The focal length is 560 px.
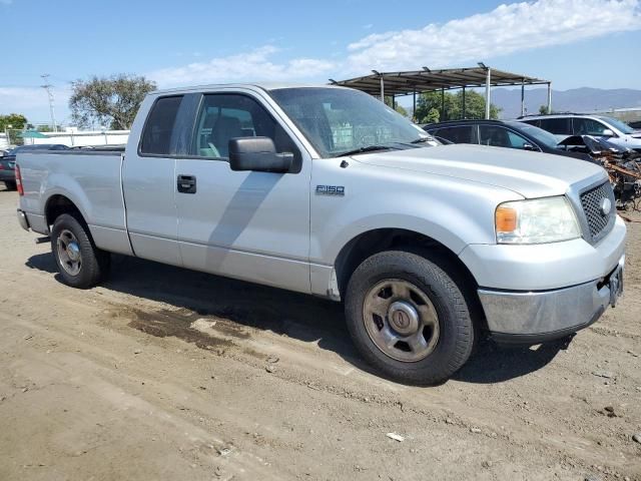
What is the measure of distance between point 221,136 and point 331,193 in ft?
4.26

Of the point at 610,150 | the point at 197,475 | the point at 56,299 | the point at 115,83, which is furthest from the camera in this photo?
the point at 115,83

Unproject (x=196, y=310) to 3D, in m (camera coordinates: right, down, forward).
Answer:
(-1.15, 0.65, 5.19)

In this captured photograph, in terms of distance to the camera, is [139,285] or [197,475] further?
[139,285]

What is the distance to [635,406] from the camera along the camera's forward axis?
323 cm

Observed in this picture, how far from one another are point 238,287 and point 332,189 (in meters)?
2.43

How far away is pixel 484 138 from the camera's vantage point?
405 inches

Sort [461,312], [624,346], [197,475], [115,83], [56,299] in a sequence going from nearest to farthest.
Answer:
[197,475]
[461,312]
[624,346]
[56,299]
[115,83]

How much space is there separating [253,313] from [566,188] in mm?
2864

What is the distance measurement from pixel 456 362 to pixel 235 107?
2535 mm

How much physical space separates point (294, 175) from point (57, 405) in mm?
2118

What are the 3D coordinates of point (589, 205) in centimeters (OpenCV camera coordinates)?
(166, -21, 346)

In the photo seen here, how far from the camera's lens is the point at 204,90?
4.64 meters

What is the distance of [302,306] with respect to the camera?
16.8 ft

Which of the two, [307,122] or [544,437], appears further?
[307,122]

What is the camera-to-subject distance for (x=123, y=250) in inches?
208

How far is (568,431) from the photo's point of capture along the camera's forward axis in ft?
9.91

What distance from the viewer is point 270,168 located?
3844mm

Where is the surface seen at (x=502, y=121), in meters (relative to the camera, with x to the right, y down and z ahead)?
(3.39, -2.22, 10.42)

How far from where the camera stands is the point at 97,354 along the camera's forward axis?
169 inches

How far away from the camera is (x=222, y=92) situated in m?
4.48

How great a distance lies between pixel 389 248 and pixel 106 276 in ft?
12.1

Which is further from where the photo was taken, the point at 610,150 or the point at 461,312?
the point at 610,150
